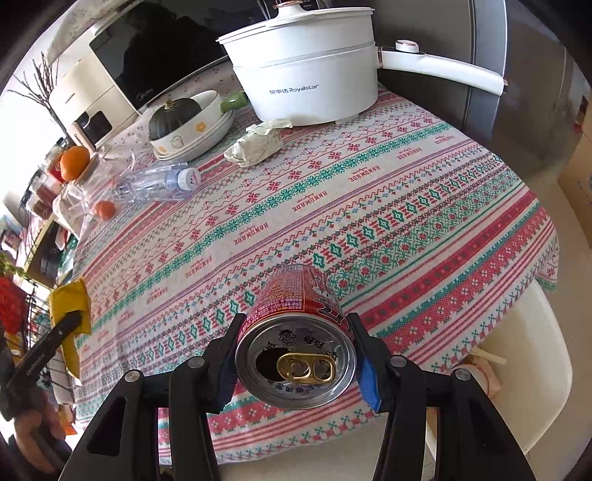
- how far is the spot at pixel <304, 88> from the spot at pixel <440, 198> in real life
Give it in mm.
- ~209 mm
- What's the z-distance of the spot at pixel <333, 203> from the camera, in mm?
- ~228 mm
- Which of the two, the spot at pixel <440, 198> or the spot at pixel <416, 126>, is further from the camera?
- the spot at pixel <416, 126>
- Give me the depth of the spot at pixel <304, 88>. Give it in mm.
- ~229 mm
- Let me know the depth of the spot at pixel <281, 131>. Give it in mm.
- ~314 mm
